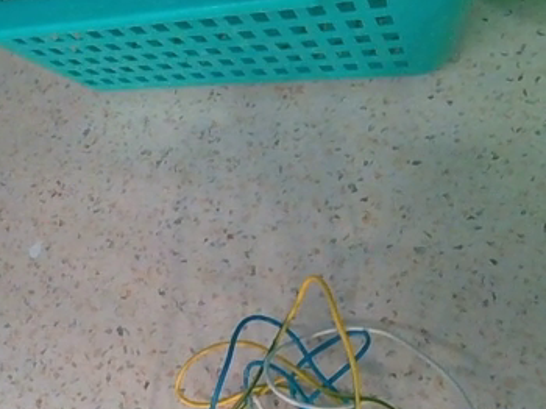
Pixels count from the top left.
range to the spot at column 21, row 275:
12.0 in
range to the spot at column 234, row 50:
10.1 in
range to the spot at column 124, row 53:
10.6 in
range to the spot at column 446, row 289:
9.5 in
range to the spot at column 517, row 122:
10.2 in
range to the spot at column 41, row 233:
12.3 in
